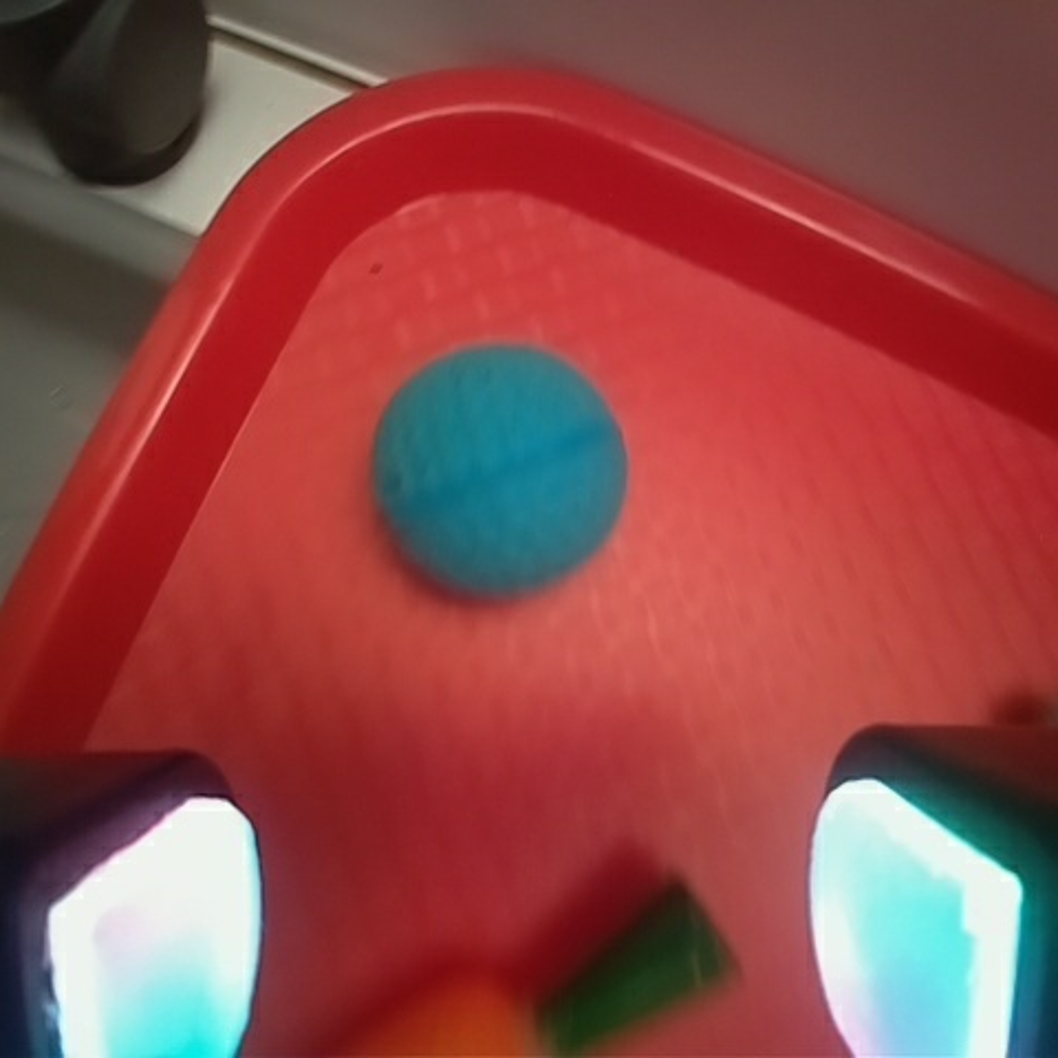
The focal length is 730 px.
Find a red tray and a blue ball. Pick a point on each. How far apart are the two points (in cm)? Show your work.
Red tray: pixel (170, 419), depth ≈ 12.5 cm
Blue ball: pixel (497, 468), depth ≈ 10.3 cm
Gap in the image plane ≈ 5.8 cm
Depth gap = 12.5 - 10.3 = 2.2 cm
Straight-line distance = √(gap in the image plane² + depth gap²) = √(5.8² + 2.2²) = 6.2 cm
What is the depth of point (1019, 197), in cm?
12.5
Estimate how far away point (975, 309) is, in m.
0.136
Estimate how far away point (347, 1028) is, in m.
0.122
